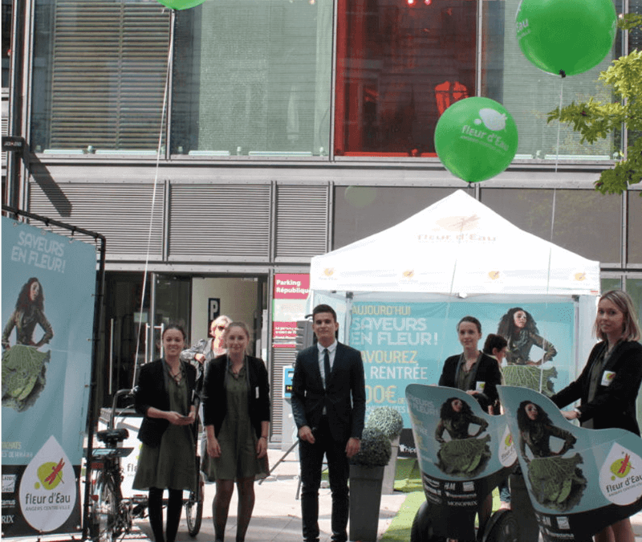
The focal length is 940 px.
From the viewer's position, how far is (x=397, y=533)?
7.79 meters

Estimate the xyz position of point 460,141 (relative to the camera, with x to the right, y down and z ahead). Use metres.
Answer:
(1.33, -1.23, 8.94)

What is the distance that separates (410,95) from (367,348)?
5139 millimetres

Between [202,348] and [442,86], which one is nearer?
[202,348]

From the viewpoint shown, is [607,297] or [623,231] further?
[623,231]

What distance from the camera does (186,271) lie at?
1453 cm

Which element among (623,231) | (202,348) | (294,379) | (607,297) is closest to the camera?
(607,297)

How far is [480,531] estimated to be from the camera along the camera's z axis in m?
5.90

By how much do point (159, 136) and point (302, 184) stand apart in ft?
7.96

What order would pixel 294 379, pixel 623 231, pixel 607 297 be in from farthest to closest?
pixel 623 231 > pixel 294 379 > pixel 607 297

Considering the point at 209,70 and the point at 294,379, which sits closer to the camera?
the point at 294,379

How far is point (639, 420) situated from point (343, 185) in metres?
5.58

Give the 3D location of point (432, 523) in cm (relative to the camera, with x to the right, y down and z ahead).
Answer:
(71, 160, 596)

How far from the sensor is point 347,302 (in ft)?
35.4

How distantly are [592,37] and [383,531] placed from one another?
445 centimetres

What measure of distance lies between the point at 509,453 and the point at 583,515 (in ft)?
3.99

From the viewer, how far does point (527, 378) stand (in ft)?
32.2

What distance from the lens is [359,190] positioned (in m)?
14.4

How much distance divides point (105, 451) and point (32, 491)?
141 cm

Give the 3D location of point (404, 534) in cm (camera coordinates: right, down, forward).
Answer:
(69, 218, 776)

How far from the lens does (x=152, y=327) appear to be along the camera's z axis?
47.5ft

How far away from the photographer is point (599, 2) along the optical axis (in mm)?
7660

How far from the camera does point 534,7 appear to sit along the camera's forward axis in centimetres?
780
